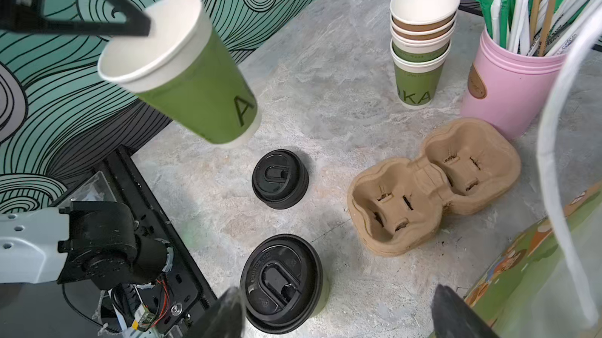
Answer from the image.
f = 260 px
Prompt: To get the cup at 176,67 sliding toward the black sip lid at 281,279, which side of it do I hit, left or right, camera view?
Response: Left

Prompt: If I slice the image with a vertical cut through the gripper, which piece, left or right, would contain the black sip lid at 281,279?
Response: Left

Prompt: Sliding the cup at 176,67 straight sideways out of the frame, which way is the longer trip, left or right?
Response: Right

